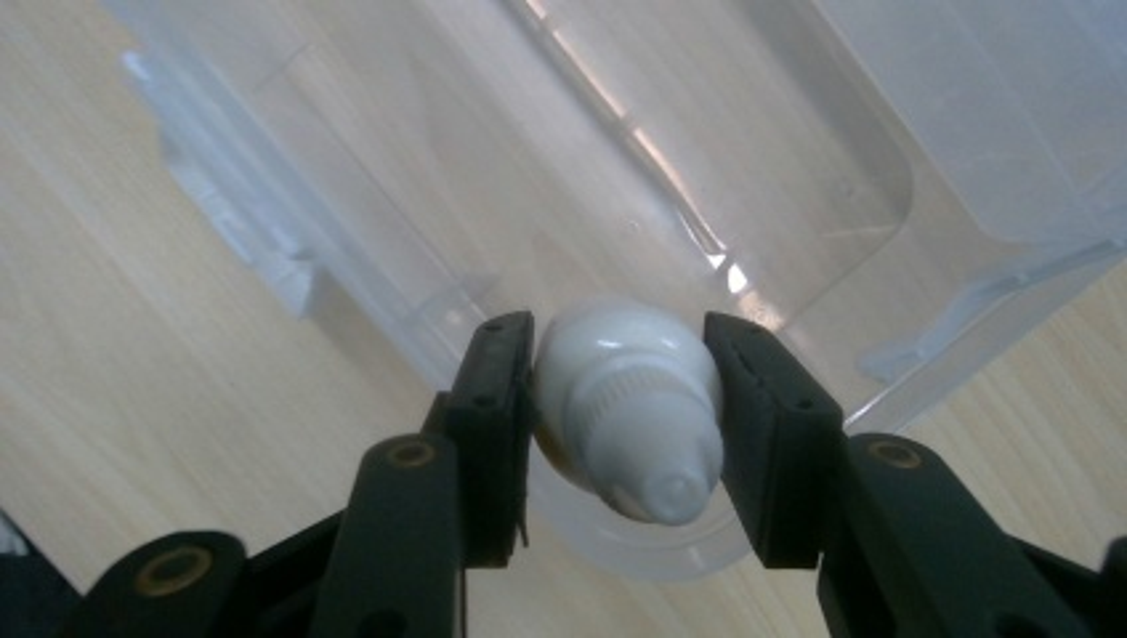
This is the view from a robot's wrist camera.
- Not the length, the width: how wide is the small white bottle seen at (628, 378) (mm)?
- I'd estimate 27 millimetres.
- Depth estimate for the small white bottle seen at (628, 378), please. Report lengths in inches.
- 3.1 inches from the camera.
